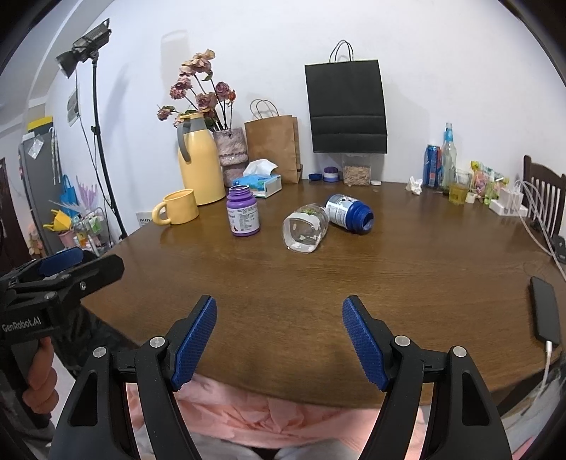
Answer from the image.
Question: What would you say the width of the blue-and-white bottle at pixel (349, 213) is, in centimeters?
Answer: 6.3 cm

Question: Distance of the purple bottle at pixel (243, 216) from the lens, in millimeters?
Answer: Close to 430 mm.

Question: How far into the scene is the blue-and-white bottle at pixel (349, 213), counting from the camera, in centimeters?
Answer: The camera is 39.6 cm from the blue-and-white bottle at pixel (349, 213).

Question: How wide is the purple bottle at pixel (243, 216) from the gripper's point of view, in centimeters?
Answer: 6.3 cm, roughly.

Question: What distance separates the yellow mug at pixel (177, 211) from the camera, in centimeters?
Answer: Estimated at 54.8 cm.

